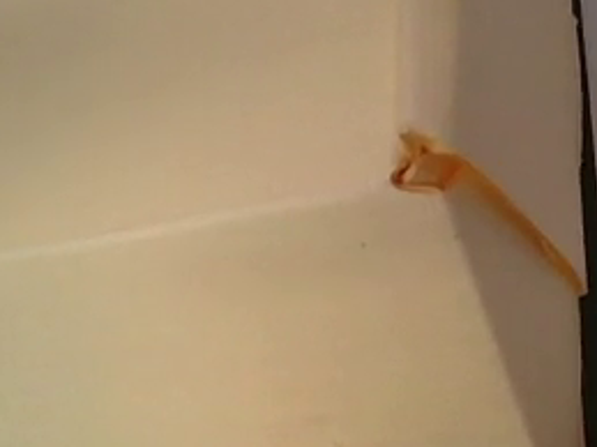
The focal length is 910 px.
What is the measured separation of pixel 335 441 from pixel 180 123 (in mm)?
34

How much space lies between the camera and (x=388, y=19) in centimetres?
7.7

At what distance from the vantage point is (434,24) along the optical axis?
76 mm

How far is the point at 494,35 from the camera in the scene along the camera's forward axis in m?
0.084

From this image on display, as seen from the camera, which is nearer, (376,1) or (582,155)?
(376,1)

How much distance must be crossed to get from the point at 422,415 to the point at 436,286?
0.016 meters

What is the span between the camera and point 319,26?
0.266 ft

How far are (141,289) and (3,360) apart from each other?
0.076ft

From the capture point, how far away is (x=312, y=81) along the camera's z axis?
79 mm

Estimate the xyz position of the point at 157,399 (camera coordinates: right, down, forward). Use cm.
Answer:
(-1.4, 1.8, 9.7)

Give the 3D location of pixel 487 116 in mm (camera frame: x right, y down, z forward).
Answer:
(17, -10, 80)

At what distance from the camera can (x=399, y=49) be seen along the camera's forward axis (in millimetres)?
75

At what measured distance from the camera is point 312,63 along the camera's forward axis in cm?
8.0

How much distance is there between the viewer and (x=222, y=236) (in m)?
0.080

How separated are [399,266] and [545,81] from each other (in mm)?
33

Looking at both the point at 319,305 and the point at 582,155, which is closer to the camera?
the point at 319,305

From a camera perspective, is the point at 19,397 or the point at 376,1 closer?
the point at 376,1

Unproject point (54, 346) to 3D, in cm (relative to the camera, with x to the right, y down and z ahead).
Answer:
(-2.4, 1.2, 9.8)

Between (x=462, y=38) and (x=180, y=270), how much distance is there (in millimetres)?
32

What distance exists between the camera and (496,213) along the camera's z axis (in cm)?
8.0
